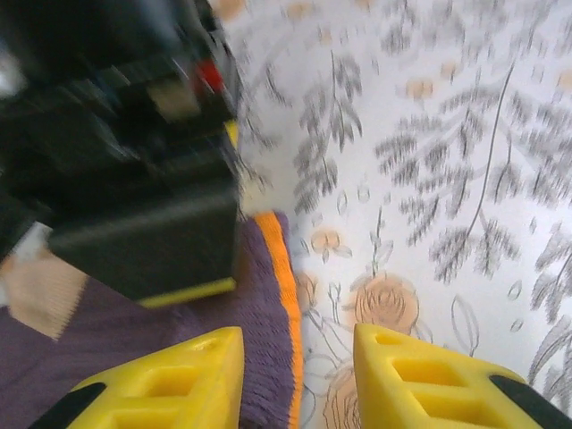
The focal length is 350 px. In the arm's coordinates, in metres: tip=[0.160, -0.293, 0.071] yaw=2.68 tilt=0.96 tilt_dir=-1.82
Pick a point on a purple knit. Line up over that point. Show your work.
Purple knit: pixel (134, 331)
Spot straight below the gripper: (337, 359)
Offset right in the image ≈ -0.092 m
Offset up in the image ≈ 0.015 m
Image right, in the arm's axes = (cos(yaw), sin(yaw)) = (cos(2.68), sin(2.68)) = (-0.895, 0.445)
Image up, in the arm's axes = (-sin(yaw), cos(yaw)) = (-0.445, -0.895)
Move = offset right × image right + offset up × image up = -0.092 × (-0.895, 0.445) + 0.015 × (-0.445, -0.895) = (0.076, -0.054) m
New position = tip + move = (0.160, -0.293) + (0.076, -0.054) = (0.236, -0.347) m
Distance to move = √(0.076² + (-0.054)²) = 0.093 m
Already lined up (within 0.02 m)? 0.093 ≥ 0.02, so no
